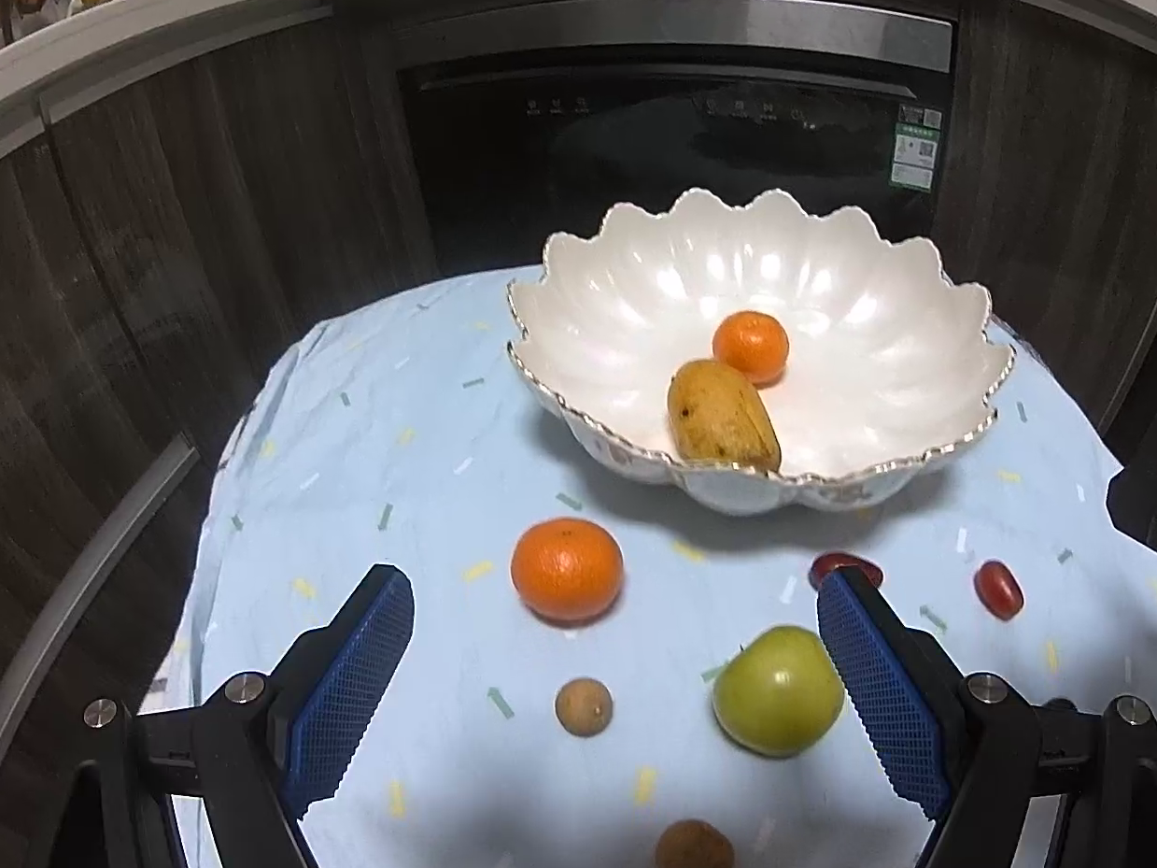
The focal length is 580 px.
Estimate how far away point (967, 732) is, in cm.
6.1
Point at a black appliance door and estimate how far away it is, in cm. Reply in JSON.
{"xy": [677, 153], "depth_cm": 53.6}
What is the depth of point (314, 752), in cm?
6.3
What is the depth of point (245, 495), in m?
0.290
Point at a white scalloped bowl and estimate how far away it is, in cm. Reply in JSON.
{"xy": [902, 303], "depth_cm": 34.8}
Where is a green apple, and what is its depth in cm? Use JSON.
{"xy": [776, 690], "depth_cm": 17.0}
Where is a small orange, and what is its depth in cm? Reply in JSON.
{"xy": [751, 346], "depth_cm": 31.8}
